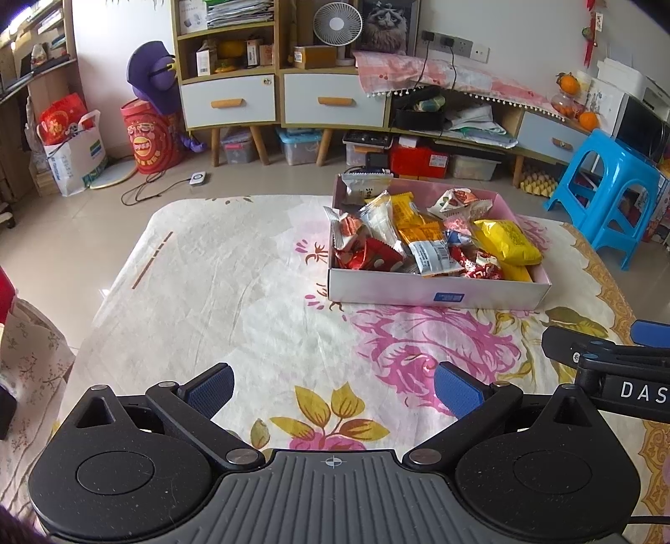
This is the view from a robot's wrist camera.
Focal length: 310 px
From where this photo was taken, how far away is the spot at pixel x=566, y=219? About 1068 millimeters.
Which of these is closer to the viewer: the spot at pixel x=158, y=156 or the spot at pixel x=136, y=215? The spot at pixel x=136, y=215.
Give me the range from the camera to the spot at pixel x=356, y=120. About 1015 millimeters.
